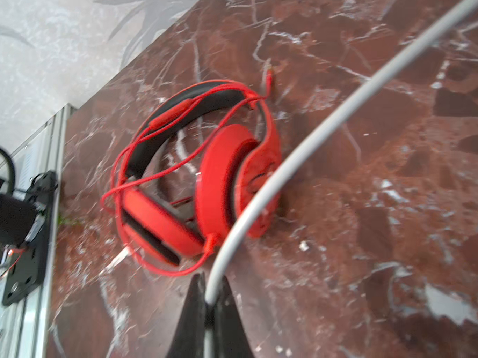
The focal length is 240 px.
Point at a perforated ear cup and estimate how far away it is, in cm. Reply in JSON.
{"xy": [157, 219], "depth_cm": 16.4}
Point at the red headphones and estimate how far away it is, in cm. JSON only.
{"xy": [241, 159], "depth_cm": 16.0}
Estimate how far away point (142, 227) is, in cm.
17.3
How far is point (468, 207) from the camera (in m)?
0.145
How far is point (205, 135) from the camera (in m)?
0.292
